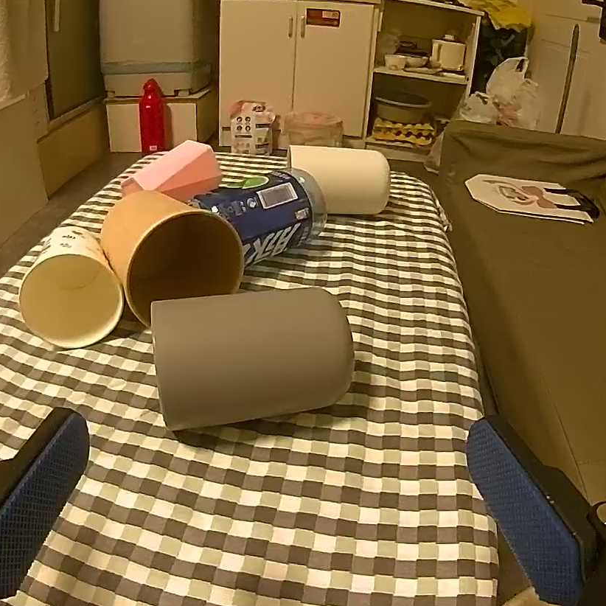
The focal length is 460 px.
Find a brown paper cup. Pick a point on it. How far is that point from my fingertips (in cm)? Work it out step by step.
Where the fingertips would meet: at (284, 408), depth ~ 12.9 cm
Brown paper cup: at (167, 248), depth ~ 33.4 cm
Ahead = object depth - fingertip depth = 33.4 - 12.9 = 20.5 cm
Right of the fingertips ~ -8.6 cm
Down from the fingertips ~ -6.2 cm
Straight-line distance = sqrt(ahead**2 + right**2 + down**2) = sqrt(20.5**2 + (-8.6)**2 + (-6.2)**2) = 23.1 cm
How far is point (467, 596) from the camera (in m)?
0.160
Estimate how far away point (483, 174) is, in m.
1.142
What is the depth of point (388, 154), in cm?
208.0
